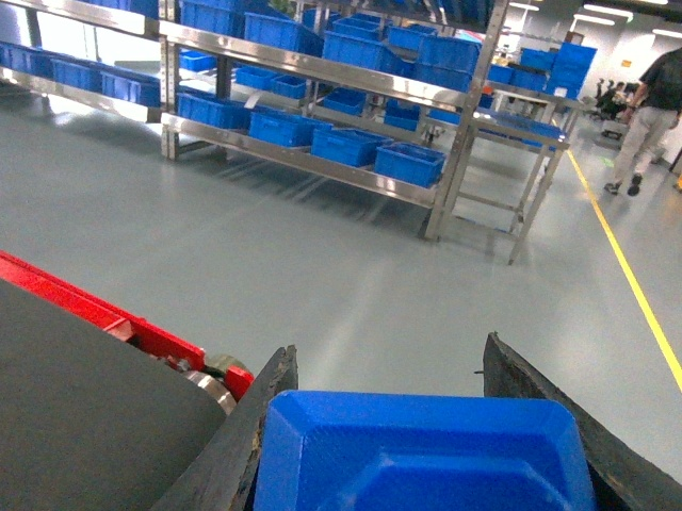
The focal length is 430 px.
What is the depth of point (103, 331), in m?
0.450
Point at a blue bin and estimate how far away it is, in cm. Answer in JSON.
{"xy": [339, 449], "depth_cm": 5.9}
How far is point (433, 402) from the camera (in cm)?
6.5
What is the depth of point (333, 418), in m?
0.062
